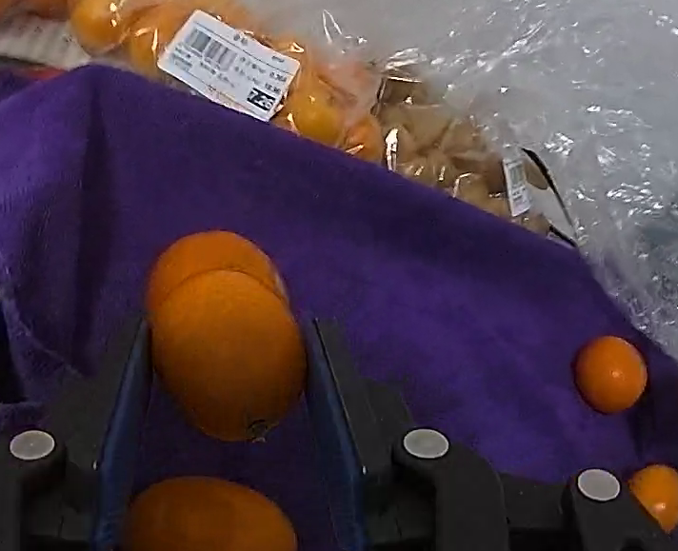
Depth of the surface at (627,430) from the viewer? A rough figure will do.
28 cm

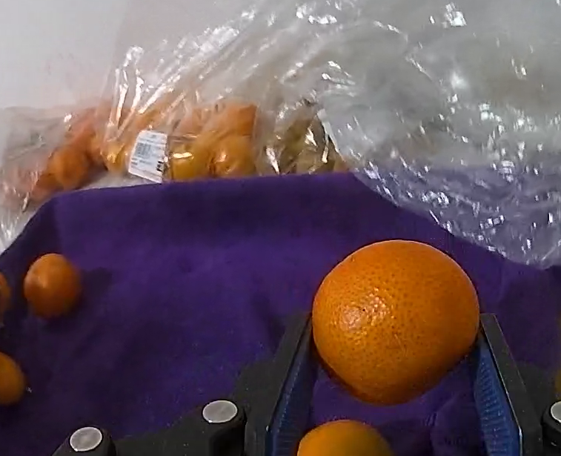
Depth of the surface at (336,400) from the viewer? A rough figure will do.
17 cm

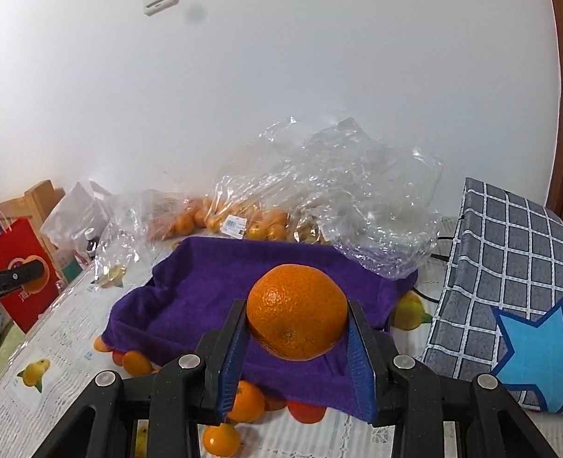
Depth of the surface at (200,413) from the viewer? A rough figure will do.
6 cm

